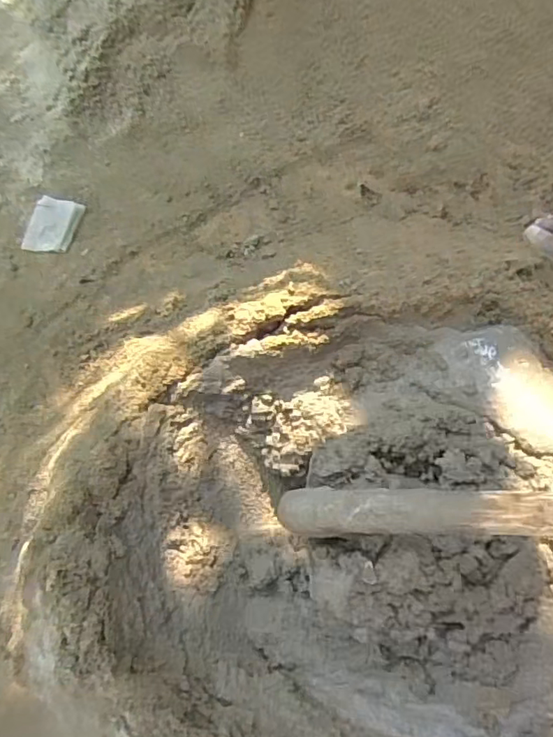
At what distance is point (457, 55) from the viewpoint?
1077 mm

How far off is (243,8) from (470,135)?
0.596 m

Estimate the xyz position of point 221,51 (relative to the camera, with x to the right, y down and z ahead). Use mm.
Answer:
(-125, -722, 1269)

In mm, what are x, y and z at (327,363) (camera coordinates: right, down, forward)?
(81, -7, 888)

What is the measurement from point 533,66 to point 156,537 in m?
1.069

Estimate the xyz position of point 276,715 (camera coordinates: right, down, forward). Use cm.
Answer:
(0.0, 42.4, 67.9)

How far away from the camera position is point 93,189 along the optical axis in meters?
1.291

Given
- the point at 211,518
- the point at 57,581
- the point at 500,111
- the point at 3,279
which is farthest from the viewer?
the point at 3,279

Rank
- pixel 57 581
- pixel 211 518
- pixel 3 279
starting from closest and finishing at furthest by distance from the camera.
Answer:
pixel 57 581 → pixel 211 518 → pixel 3 279

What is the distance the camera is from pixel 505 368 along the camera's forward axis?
31.57 inches

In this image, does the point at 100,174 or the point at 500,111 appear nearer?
the point at 500,111

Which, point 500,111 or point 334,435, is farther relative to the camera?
point 500,111

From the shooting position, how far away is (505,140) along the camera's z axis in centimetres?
107.7

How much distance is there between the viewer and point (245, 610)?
2.616 ft

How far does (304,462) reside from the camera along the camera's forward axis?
0.864m

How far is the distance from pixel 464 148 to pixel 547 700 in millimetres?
942

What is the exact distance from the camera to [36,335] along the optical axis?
3.716 feet

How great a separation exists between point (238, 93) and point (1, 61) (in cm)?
75.3

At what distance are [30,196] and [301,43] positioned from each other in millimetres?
705

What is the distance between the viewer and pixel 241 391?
0.876 meters

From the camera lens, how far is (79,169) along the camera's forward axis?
1.328 m

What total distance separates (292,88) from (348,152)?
0.680ft

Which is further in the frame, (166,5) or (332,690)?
(166,5)
